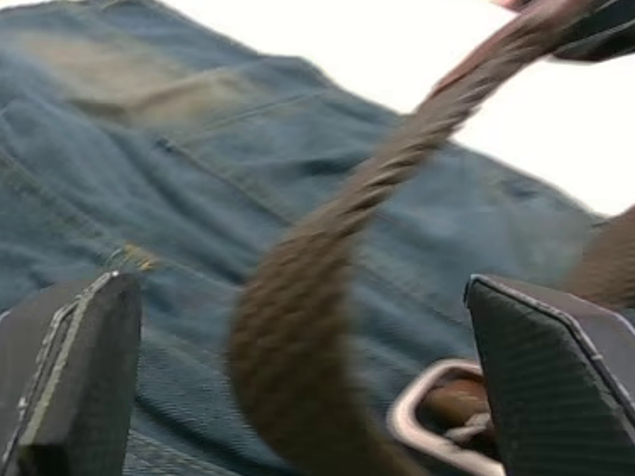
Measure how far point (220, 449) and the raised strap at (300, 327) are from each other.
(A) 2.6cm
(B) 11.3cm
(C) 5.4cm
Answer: (B)
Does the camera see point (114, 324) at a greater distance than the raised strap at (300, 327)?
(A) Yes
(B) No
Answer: (B)
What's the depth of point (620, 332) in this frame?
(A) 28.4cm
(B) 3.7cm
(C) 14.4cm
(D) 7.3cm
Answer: (D)
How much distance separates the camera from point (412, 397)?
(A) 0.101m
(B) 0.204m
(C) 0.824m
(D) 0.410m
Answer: (B)
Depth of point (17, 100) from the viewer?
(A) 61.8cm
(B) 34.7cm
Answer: (B)
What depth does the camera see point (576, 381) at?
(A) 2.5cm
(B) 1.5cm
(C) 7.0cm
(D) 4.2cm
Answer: (C)
